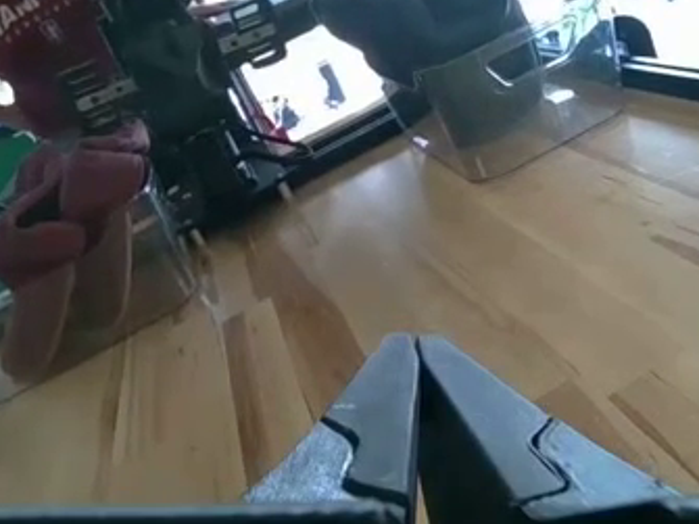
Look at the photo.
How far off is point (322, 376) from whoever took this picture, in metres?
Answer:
Roughly 0.420 metres.
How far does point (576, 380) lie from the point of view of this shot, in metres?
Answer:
0.325 metres.
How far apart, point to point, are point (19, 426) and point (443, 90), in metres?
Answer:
roughly 0.425 metres
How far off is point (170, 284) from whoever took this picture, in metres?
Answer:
Estimated at 0.601 metres.
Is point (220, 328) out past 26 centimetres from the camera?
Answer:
Yes
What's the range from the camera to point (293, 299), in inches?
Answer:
Estimated at 20.7 inches.
